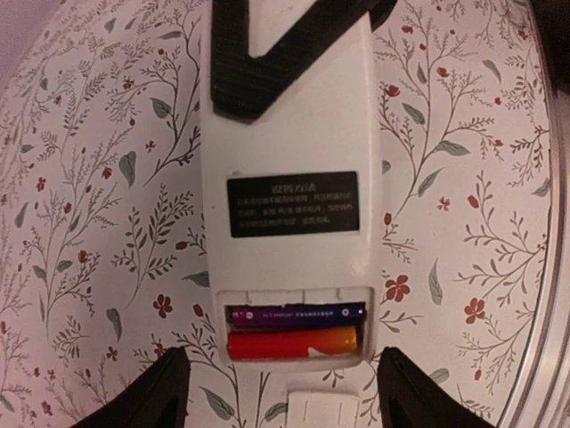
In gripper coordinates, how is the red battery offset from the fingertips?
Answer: Go 0.008 meters to the right, 0.010 meters up and 0.002 meters forward.
